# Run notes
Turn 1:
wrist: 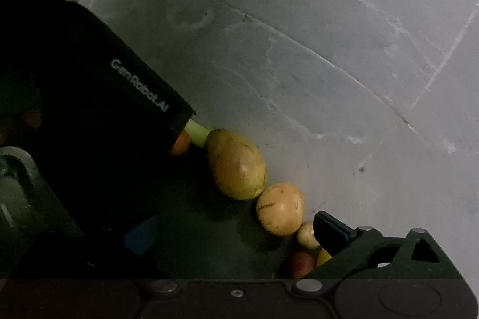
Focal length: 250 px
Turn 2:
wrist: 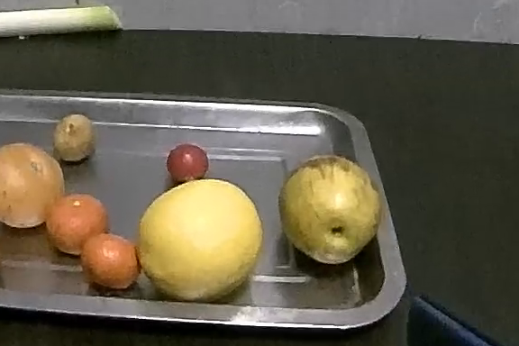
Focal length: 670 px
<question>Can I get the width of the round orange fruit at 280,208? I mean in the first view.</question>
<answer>43mm</answer>
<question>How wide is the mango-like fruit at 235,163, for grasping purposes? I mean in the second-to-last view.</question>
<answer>44mm</answer>
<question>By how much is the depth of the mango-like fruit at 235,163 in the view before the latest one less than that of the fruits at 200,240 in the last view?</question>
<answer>88mm</answer>
